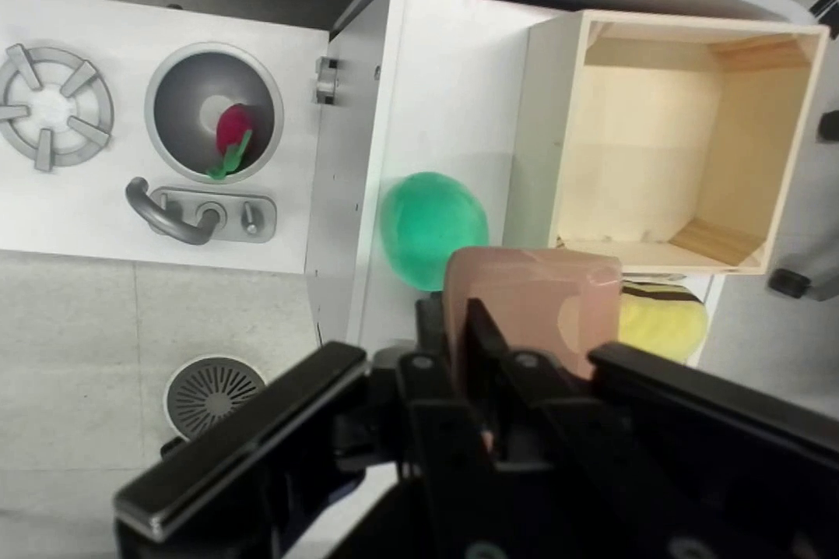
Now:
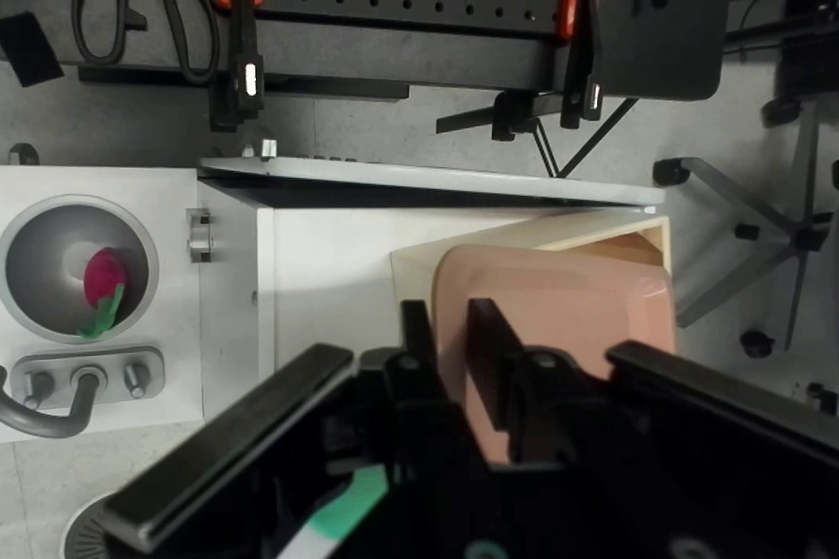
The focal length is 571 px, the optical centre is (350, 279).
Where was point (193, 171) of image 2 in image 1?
[326, 33]
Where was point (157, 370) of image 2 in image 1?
[270, 218]
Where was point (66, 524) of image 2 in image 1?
[171, 375]
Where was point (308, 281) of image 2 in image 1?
[426, 64]
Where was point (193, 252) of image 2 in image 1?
[318, 97]
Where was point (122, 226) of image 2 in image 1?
[256, 82]
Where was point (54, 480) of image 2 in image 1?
[166, 334]
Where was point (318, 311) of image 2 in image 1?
[431, 95]
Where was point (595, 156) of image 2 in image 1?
hidden
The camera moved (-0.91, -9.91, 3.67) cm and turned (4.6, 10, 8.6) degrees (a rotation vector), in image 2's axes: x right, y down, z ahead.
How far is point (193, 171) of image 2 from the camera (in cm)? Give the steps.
In image 1: (326, 33)
Lens distortion: small
With the camera's turn undone = (326, 33) rotated by (-4.6, -10, -8.6) degrees = (194, 93)
Disparity in y = 93 − 171 = -78 px
Pixels from centre = 93 − 279 = -186 px
Depth = (focal length × move down − pixels from centre × move ahead) ÷ disparity = (571 × (-9.91) − (-186) × 3.67) ÷ (-78) = (-5658.61 − (-682.62)) ÷ (-78) = -4975.99 ÷ (-78) = 63.8 cm
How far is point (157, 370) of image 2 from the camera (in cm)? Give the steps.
In image 1: (270, 218)
Lens distortion: small
With the camera's turn undone = (270, 218) rotated by (-4.6, -10, -8.6) degrees = (160, 283)
Disparity in y = 283 − 370 = -87 px
Pixels from centre = 283 − 279 = 4 px
Depth = (focal length × move down − pixels from centre × move ahead) ÷ disparity = (571 × (-9.91) − 4 × 3.67) ÷ (-87) = (-5658.61 − 14.68) ÷ (-87) = -5673.29 ÷ (-87) = 65.2 cm
